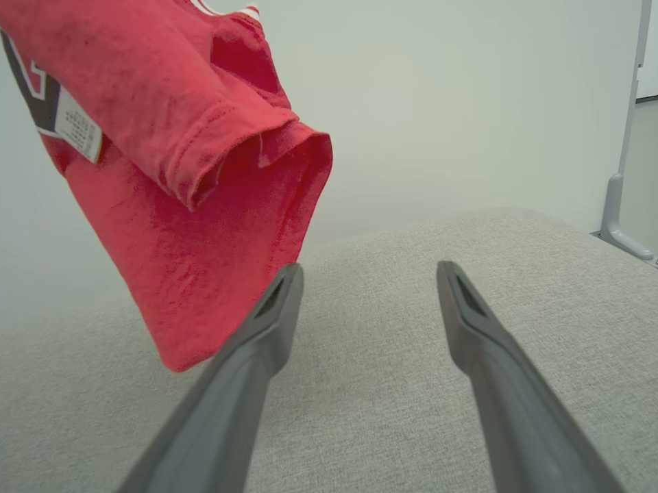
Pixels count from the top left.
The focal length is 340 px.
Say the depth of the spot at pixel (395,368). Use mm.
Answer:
264
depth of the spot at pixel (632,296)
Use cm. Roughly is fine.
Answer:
28
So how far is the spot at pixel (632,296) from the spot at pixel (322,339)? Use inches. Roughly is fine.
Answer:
11
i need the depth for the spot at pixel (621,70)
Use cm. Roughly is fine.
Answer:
71
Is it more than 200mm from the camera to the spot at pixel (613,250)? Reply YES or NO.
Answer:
YES
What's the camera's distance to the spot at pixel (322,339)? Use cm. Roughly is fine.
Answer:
31
